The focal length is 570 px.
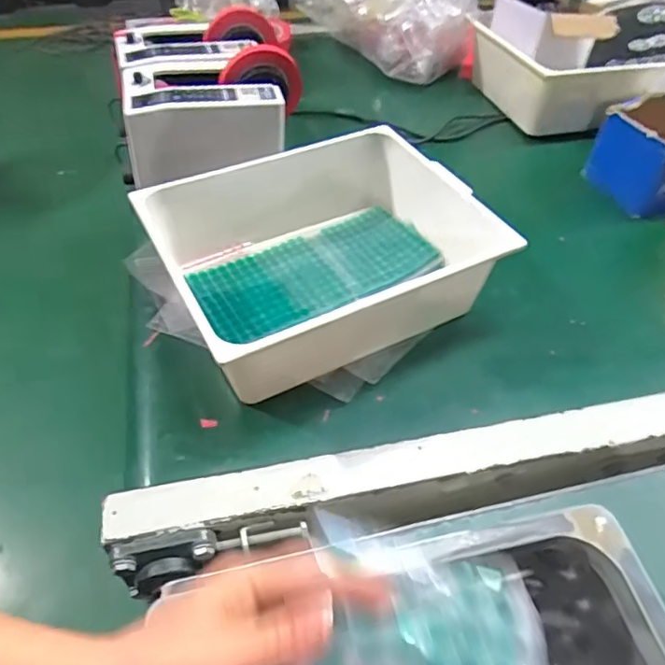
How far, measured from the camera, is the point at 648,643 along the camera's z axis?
0.371 m

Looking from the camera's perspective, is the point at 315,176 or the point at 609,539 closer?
the point at 609,539

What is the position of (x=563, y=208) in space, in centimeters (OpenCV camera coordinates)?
(35.9, -19.3, 88.4)

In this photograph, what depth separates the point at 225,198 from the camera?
0.713 metres

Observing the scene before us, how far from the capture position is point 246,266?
28.21 inches

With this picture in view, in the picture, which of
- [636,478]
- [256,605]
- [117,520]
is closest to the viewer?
[256,605]

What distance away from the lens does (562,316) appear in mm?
703

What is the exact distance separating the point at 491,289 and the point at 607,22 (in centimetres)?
59.1

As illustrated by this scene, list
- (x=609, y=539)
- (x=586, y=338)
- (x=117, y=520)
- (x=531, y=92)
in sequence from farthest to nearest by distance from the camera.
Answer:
(x=531, y=92)
(x=586, y=338)
(x=117, y=520)
(x=609, y=539)

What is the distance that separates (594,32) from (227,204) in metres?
0.700

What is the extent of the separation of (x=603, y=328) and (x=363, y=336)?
32.1 centimetres

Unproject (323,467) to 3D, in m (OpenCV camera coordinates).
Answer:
(-0.009, 0.131, 0.554)

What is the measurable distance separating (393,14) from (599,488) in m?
0.890

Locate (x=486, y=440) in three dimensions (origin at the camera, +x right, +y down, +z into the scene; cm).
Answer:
(15.6, 11.0, 58.3)

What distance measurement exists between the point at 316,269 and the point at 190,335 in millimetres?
178

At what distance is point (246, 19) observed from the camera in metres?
0.917

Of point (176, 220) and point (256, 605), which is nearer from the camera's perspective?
point (256, 605)

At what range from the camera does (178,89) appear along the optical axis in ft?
2.413

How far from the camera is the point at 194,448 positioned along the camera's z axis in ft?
1.867

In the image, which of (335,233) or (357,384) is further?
(335,233)

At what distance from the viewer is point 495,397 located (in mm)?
619

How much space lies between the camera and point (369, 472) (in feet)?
1.819

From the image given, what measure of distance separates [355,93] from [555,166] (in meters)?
0.401
